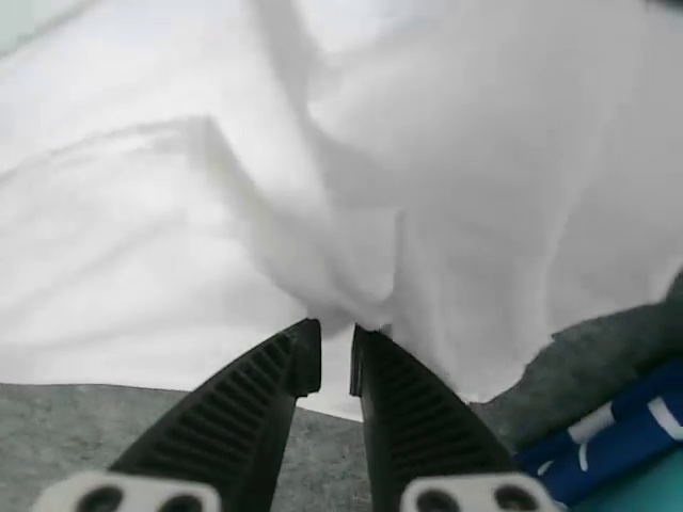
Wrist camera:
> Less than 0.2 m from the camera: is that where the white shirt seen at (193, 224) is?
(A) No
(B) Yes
B
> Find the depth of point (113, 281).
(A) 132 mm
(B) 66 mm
A
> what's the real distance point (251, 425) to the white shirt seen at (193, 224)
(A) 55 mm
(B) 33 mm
A
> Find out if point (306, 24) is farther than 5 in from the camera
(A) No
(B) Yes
A
